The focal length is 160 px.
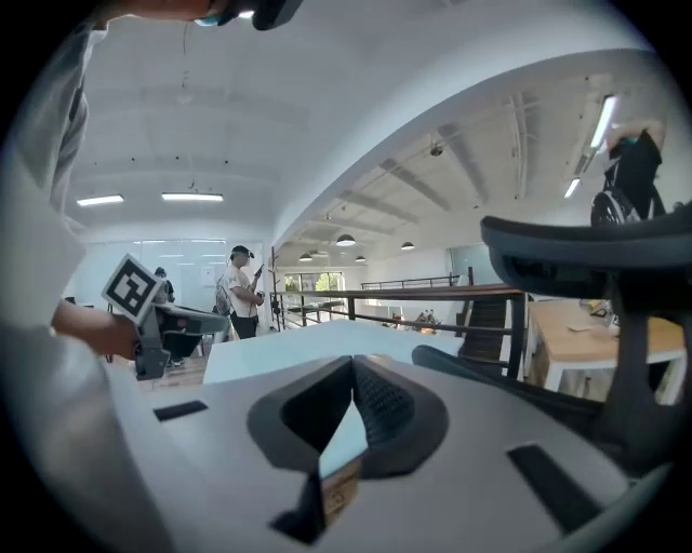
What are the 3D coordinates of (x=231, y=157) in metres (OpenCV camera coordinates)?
(-2.346, -2.356, 2.348)

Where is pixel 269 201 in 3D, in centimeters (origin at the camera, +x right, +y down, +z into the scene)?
(-220.3, -203.9, 390.6)

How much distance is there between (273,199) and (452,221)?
610.7 cm

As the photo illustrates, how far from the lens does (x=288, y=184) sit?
9.199ft

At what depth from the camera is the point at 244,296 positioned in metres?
1.516

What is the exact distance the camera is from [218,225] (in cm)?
317.0

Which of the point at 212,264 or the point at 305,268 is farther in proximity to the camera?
the point at 305,268

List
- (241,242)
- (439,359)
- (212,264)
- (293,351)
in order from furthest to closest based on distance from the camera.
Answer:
(241,242), (212,264), (293,351), (439,359)

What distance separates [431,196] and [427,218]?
65.90 inches

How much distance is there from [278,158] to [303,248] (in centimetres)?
368.0

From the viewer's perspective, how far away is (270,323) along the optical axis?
404.9 centimetres

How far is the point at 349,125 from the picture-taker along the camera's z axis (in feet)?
4.376

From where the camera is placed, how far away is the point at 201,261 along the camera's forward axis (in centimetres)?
295.2

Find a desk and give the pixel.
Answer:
[606,336]

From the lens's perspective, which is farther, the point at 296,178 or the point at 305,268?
the point at 305,268

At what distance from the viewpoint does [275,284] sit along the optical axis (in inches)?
92.44

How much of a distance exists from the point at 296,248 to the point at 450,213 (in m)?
6.023

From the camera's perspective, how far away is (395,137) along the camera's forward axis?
98.3 centimetres
